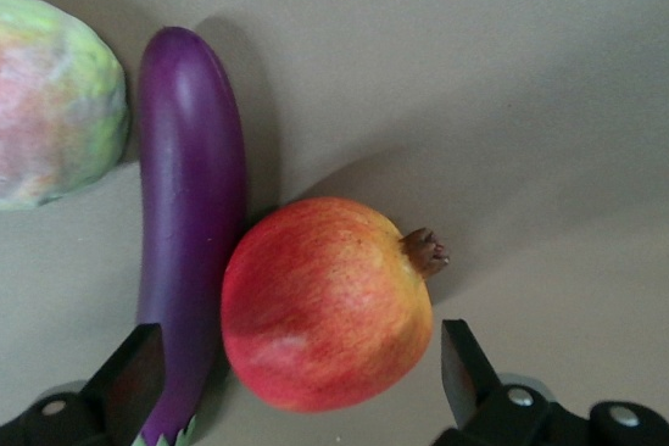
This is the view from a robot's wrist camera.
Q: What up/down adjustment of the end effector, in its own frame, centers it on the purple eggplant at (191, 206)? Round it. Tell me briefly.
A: You need 0.04 m up.
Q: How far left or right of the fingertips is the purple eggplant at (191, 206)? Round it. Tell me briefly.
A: It comes to 0.04 m to the left.
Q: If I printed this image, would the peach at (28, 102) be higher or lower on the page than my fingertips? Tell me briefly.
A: The peach at (28, 102) is higher in the image.
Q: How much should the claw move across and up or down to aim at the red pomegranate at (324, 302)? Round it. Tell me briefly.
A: The move is 0.01 m to the right and 0.02 m up.
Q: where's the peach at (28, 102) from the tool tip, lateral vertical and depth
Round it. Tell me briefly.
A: 0.08 m to the left, 0.08 m up and 0.02 m back, gripper frame.
